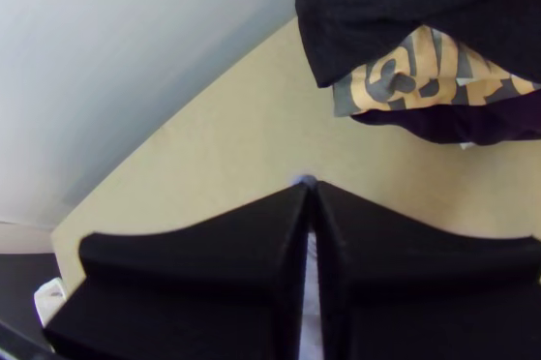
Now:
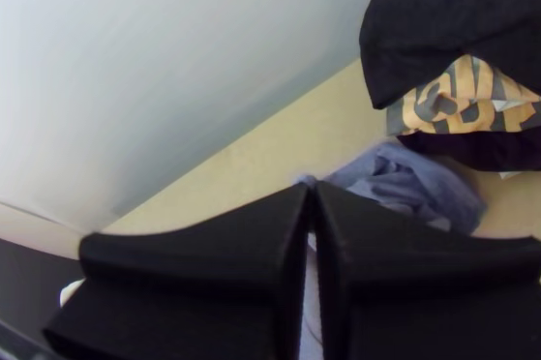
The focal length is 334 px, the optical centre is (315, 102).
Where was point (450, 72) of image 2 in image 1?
[407, 46]
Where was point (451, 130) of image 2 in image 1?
[408, 106]
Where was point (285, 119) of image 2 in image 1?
[221, 90]
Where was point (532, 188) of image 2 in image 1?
[495, 156]
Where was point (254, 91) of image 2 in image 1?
[184, 58]
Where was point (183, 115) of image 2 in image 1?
[114, 94]
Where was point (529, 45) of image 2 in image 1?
[502, 20]
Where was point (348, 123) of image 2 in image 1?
[289, 91]
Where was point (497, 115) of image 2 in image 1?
[460, 89]
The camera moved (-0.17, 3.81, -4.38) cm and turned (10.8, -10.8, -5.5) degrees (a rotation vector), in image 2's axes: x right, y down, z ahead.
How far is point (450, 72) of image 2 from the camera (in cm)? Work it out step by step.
Match in image 1: (407, 46)
Lens distortion: too large to triangulate
Depth by eye ≈ 27.1 cm
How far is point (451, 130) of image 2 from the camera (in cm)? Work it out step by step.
Match in image 1: (408, 106)
Lens distortion: too large to triangulate
Depth by eye ≈ 30.5 cm
